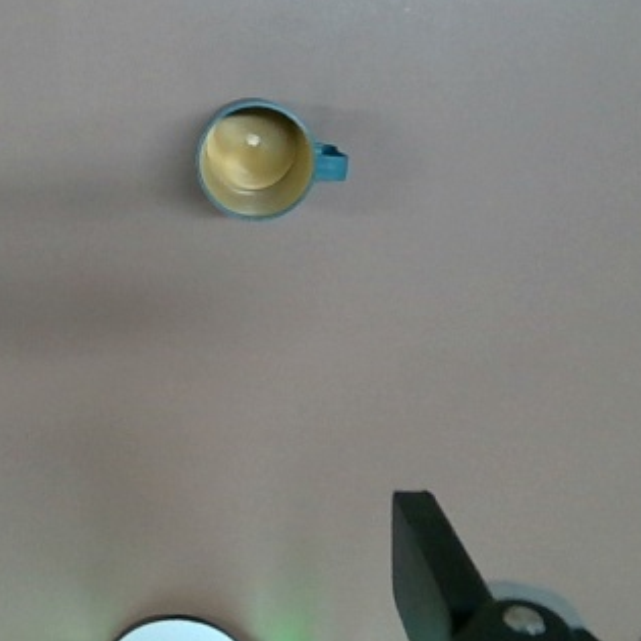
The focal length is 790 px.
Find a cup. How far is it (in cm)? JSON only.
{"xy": [259, 155], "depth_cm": 63.0}
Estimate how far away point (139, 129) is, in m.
0.632
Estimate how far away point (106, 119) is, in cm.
63.1
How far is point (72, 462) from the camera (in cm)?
69.9
